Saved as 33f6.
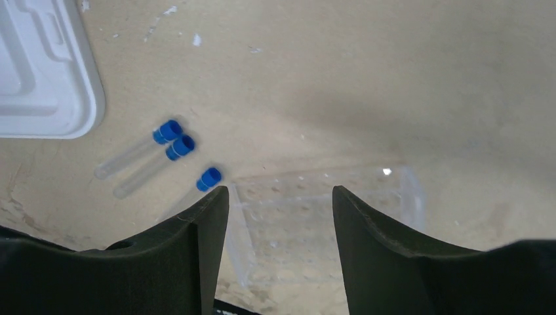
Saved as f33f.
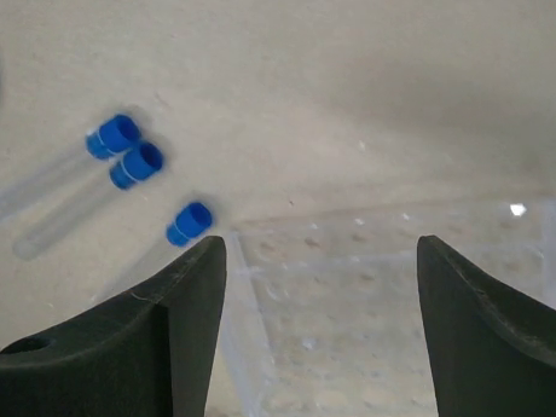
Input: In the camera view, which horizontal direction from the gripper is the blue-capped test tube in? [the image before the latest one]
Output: Left
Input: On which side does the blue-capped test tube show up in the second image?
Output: Left
